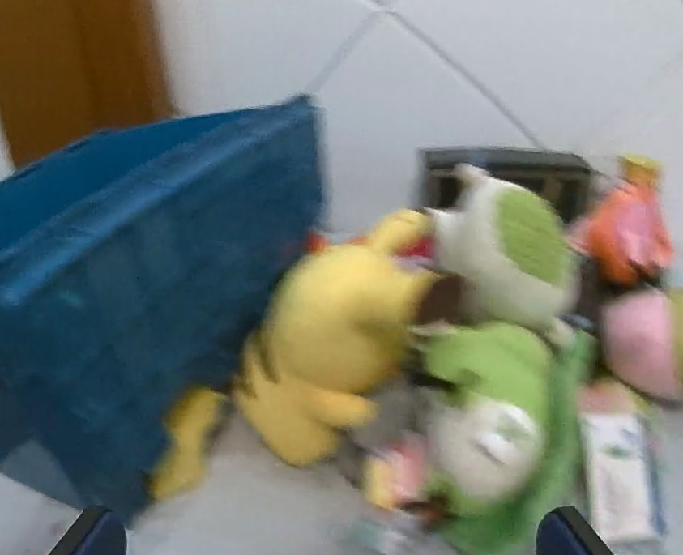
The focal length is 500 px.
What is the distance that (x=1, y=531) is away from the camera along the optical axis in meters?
0.424

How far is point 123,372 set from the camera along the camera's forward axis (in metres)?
0.365

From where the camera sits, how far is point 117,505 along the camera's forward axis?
15.77 inches

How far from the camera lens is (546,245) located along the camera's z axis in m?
0.422

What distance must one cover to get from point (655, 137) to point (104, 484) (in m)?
0.990

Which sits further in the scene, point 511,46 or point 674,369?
point 511,46

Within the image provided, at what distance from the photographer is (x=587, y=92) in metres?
0.782

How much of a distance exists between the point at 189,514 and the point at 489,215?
0.410 m

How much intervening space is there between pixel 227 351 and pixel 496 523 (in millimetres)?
316

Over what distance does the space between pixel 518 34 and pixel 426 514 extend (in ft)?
2.587

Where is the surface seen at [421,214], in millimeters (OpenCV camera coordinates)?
(87, -70, 539)

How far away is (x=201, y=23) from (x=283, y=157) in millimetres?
510

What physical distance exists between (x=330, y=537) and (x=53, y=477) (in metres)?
0.275

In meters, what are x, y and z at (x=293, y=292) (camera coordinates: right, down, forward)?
(-0.041, 0.012, 0.432)

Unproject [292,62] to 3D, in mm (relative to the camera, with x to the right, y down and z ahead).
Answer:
(-90, -417, 900)

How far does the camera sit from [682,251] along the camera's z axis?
2.784ft

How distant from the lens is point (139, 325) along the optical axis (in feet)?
1.251

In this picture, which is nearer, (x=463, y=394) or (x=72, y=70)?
(x=463, y=394)

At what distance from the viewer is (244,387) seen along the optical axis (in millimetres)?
476

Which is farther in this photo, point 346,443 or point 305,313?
point 346,443

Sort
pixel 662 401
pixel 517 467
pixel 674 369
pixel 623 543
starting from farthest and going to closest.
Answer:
1. pixel 662 401
2. pixel 674 369
3. pixel 623 543
4. pixel 517 467

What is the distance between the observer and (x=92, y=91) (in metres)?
0.863

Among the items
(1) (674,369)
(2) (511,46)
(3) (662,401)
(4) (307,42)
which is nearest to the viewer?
(1) (674,369)
